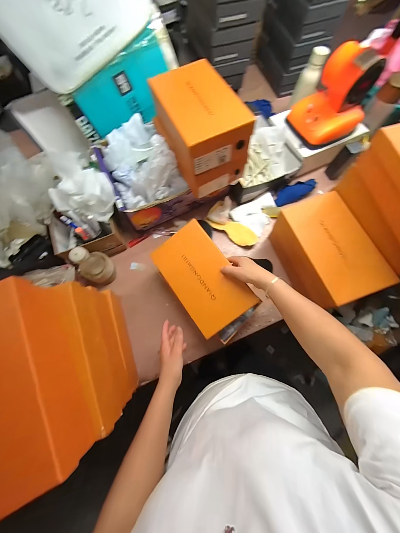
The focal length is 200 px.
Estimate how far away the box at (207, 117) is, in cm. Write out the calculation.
Edge pixels: (176, 68), (240, 172)
Actual size ≈ 33.1 cm
Size in pixels = √((240 − 176)² + (172 − 68)²) = 122 px
Distance from the camera = focal length × actual size ÷ size in pixels = 200 × 33.1 ÷ 122 = 54.3 cm
